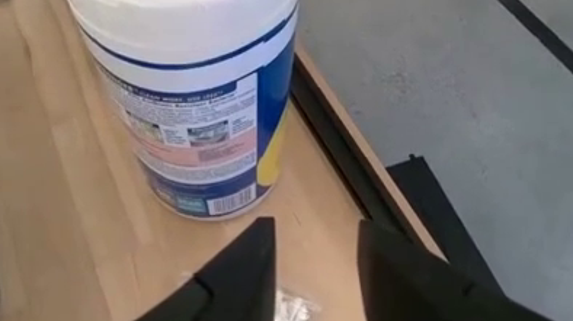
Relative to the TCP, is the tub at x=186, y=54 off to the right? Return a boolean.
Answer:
false
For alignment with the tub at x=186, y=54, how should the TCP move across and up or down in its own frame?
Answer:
left by 47 mm / up by 29 mm
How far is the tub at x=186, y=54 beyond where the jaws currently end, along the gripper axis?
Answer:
~98 mm
